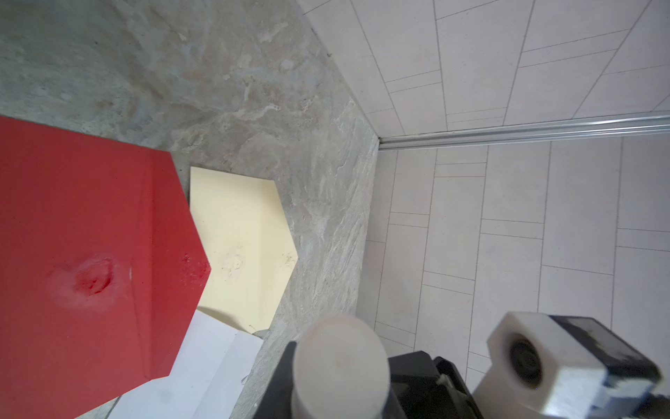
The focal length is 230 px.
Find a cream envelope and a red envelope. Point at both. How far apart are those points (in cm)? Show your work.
Cream envelope: pixel (236, 204), depth ≈ 31.5 cm
Red envelope: pixel (105, 266), depth ≈ 20.5 cm
Gap across the image ≈ 9.4 cm
Depth gap = 31.5 − 20.5 = 11.0 cm
Distance = √(gap across the image² + depth gap²) = √(9.4² + 11.0²) = 14.5 cm
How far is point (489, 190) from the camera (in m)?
0.652
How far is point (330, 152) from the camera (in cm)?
51.2
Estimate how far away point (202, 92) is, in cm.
26.7
